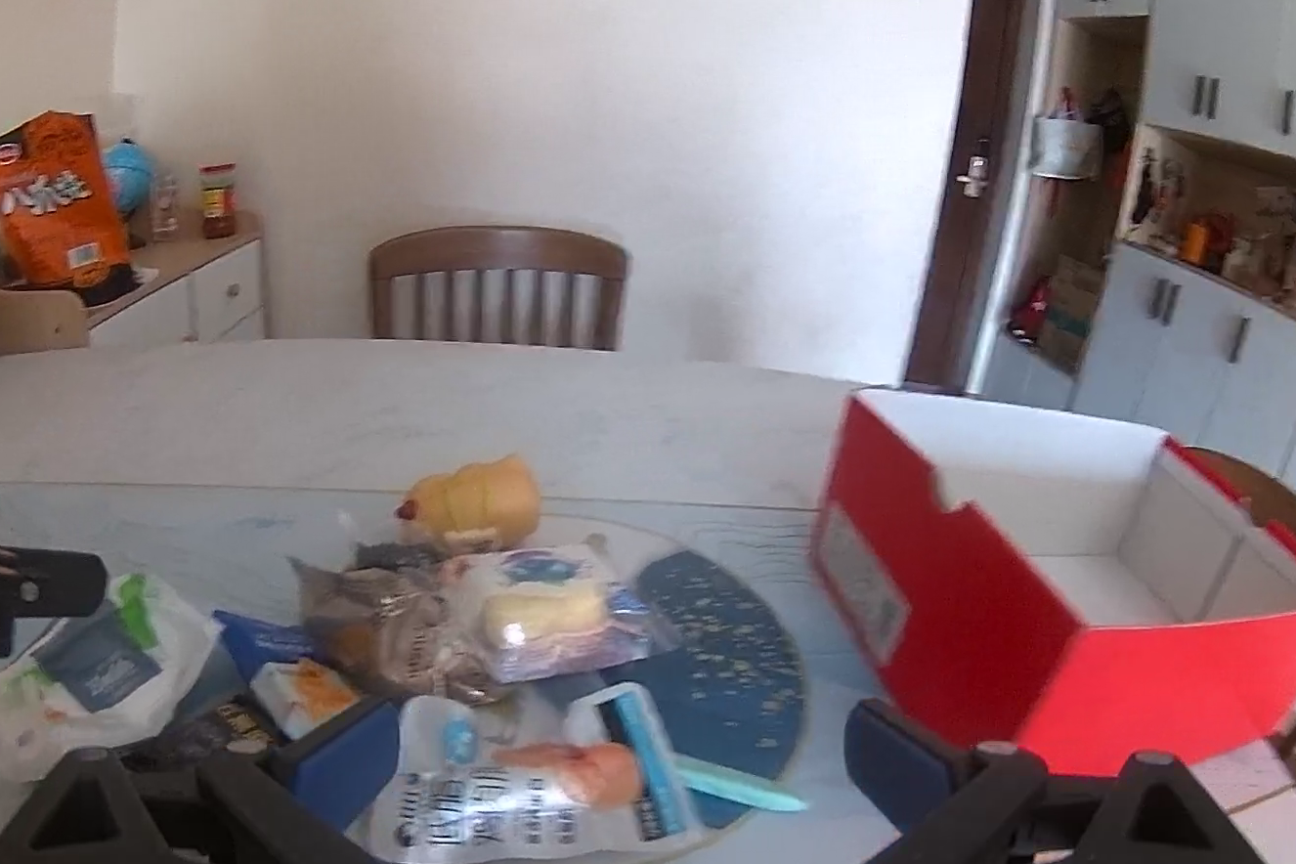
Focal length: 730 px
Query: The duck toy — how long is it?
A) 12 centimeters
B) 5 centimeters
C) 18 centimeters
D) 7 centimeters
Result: D
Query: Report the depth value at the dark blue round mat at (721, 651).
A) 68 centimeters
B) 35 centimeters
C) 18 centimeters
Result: B
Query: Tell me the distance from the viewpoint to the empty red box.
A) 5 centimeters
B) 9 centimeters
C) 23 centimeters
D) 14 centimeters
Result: C
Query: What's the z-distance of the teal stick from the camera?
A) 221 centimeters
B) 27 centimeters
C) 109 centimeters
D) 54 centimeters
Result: B
